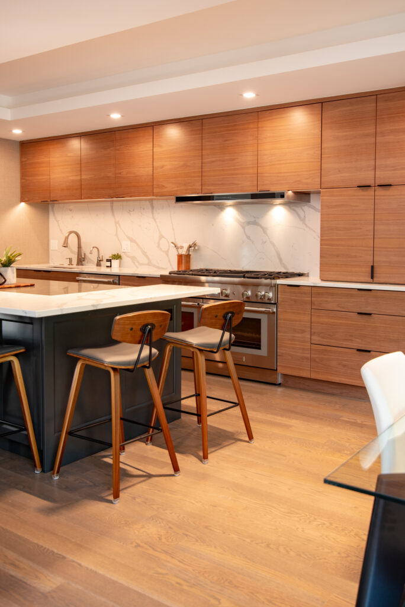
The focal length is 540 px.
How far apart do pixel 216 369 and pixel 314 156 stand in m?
1.99

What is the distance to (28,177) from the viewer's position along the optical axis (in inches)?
253

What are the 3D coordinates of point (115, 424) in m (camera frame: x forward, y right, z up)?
(2.52, -0.40, -0.56)

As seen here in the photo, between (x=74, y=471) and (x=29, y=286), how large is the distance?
141 cm

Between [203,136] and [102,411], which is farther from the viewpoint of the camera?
[203,136]

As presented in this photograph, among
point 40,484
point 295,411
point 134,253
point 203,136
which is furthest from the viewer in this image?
point 134,253

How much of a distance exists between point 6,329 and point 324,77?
2684 mm

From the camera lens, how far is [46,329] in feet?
8.96

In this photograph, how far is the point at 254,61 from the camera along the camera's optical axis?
3799mm

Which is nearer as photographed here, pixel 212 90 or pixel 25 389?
pixel 25 389

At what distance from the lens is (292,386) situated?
456cm

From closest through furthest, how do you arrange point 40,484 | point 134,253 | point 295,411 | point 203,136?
point 40,484
point 295,411
point 203,136
point 134,253

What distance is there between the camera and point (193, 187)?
5031 millimetres

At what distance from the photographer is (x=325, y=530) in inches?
89.7

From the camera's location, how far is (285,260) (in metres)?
5.00

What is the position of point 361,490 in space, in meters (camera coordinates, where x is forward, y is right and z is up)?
(1.11, 0.33, -0.38)

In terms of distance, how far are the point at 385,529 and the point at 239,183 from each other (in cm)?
368

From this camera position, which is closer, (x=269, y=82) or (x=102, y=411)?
(x=102, y=411)

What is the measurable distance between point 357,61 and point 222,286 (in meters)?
2.04

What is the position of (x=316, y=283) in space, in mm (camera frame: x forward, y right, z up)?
(4238, 890, 155)

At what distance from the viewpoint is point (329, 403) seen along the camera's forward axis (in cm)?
412

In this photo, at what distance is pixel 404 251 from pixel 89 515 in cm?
285

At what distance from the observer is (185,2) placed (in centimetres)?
264
